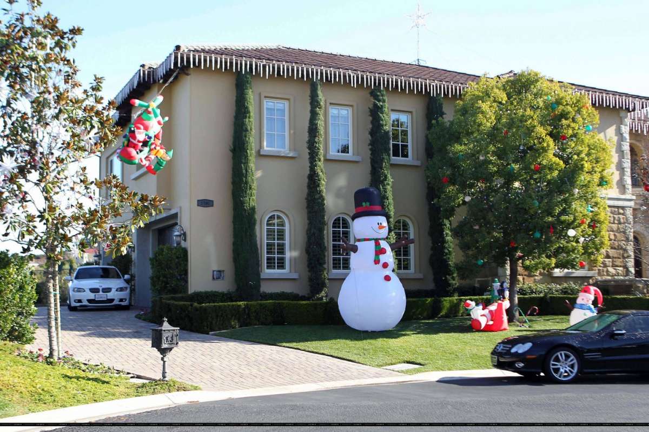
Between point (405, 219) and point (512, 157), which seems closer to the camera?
point (512, 157)

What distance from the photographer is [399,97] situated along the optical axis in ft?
72.7

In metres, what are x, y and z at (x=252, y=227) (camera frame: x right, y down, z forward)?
(-2.08, 0.34, 18.91)

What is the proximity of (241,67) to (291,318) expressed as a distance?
7.63 meters

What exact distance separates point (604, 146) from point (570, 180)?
64.6 inches

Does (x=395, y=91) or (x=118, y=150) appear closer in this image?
(x=118, y=150)

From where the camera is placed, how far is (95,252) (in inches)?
1197

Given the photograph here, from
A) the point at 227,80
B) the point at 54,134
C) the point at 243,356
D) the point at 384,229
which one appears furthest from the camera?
the point at 227,80

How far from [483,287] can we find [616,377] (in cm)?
1032

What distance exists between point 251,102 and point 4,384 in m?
12.1

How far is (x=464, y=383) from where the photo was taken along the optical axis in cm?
1090

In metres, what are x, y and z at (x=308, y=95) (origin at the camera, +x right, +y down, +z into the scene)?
(-0.51, -3.82, 20.75)

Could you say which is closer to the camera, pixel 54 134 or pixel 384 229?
pixel 54 134

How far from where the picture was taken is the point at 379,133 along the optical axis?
20844 mm

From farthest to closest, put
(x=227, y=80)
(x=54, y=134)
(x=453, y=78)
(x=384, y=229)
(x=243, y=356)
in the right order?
(x=453, y=78) > (x=227, y=80) > (x=384, y=229) > (x=243, y=356) > (x=54, y=134)

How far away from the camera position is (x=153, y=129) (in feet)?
47.7

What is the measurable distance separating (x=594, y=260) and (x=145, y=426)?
48.2 ft

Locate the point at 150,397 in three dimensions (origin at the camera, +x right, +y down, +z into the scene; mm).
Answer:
(-2474, 2570, 9289)

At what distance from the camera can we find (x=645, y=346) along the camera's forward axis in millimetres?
10953

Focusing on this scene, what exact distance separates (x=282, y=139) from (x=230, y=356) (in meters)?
9.07

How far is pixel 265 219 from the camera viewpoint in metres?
19.9

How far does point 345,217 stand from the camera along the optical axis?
21.1 metres

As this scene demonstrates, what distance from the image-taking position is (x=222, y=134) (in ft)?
64.5
